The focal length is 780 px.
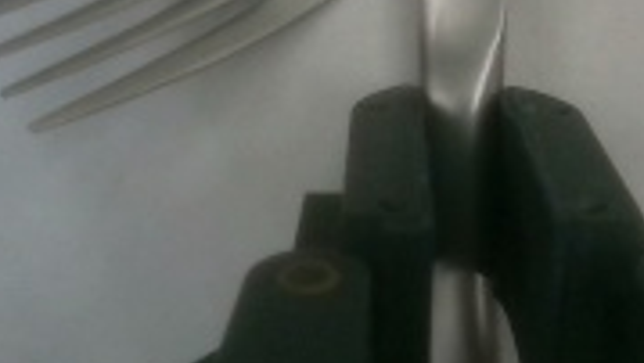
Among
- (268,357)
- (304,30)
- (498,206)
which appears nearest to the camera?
(268,357)

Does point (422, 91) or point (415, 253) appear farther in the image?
point (422, 91)

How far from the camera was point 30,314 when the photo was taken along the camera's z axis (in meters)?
0.13

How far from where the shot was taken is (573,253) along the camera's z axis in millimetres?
70

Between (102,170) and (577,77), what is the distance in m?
0.07

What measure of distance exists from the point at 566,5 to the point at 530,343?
0.191ft

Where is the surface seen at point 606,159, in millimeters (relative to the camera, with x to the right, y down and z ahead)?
(29, -2, 79)

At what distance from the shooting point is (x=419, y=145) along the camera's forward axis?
0.276ft

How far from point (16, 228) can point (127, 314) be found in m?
0.02

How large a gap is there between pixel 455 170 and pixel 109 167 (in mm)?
58

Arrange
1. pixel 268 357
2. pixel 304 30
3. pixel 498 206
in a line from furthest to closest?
pixel 304 30 → pixel 498 206 → pixel 268 357

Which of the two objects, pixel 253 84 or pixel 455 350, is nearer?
pixel 455 350

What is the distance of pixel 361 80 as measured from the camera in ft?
0.39

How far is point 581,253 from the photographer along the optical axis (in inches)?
2.74

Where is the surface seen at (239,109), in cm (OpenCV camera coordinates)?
(-1.2, -1.1, 12.1)

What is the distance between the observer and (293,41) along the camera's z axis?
0.390 feet

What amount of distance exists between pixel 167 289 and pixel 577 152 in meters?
0.07

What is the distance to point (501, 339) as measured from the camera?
95mm

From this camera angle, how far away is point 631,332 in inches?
2.63

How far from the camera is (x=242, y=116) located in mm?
121

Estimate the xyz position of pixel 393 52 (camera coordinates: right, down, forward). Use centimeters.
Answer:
(1.1, -2.0, 11.8)

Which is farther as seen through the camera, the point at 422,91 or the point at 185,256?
the point at 185,256
